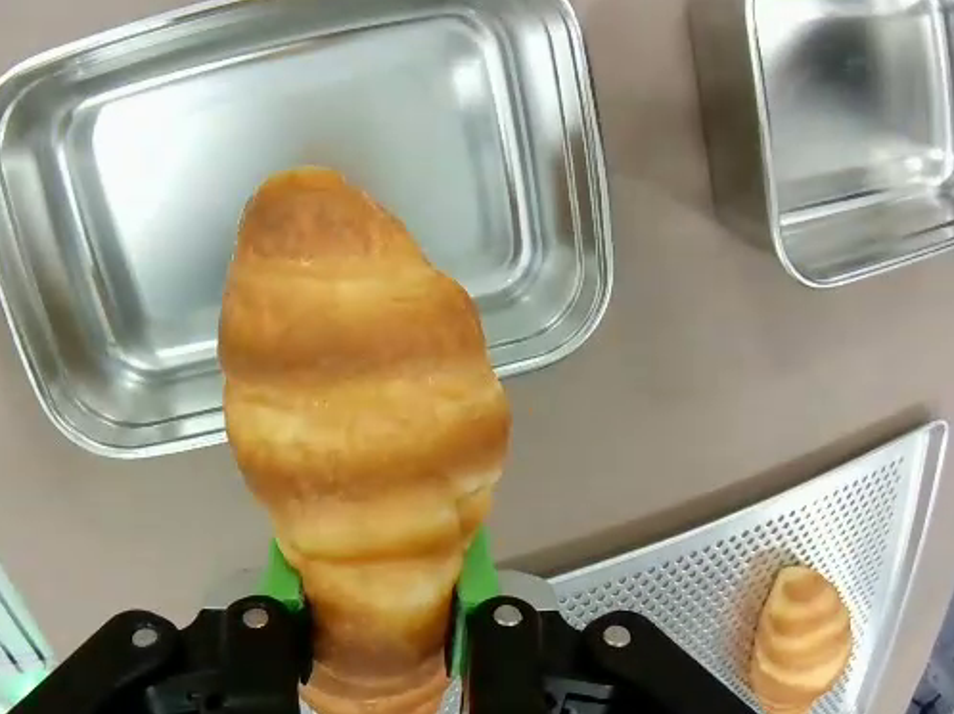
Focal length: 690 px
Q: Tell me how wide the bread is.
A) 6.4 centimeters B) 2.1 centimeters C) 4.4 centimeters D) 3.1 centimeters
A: C
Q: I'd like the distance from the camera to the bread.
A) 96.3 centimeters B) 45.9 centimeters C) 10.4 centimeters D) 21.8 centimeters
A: C
